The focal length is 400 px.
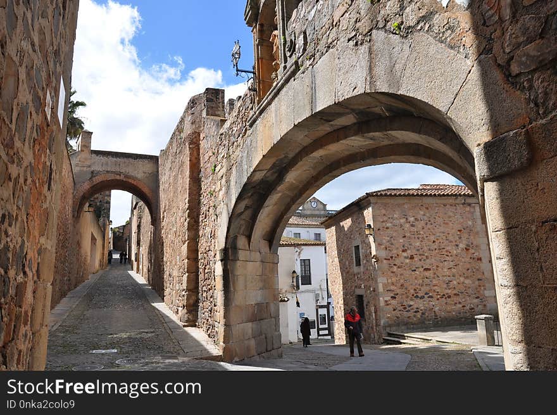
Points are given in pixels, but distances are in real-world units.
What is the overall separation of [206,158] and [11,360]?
6859mm

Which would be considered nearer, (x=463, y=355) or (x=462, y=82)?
(x=462, y=82)

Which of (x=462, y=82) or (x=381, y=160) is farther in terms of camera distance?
(x=381, y=160)

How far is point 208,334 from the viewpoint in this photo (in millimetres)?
7523

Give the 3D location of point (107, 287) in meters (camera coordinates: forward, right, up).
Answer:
(16.09, -6.88, -3.21)

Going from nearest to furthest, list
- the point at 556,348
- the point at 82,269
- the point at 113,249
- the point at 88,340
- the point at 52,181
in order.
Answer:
1. the point at 556,348
2. the point at 52,181
3. the point at 88,340
4. the point at 82,269
5. the point at 113,249

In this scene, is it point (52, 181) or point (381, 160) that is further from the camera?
point (381, 160)

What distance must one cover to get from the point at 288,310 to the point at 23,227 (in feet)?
70.8

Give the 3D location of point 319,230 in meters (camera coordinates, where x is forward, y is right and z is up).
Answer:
(38.34, 3.91, -2.24)

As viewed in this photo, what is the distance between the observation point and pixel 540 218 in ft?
6.42

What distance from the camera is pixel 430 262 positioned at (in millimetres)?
13758

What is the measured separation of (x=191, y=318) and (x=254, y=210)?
3.20 m

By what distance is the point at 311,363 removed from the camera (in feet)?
23.8

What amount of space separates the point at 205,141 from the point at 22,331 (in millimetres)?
6896

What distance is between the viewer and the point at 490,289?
13.7 m

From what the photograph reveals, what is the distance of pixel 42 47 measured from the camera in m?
2.36

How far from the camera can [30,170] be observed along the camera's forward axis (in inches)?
88.7

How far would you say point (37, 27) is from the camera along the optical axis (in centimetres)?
223

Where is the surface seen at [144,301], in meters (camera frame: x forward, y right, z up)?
(12.55, -4.20, -2.94)

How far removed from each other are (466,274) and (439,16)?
507 inches

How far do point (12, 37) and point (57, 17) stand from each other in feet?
3.88

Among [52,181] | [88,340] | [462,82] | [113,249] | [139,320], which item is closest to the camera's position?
[462,82]

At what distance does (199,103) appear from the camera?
9344 millimetres
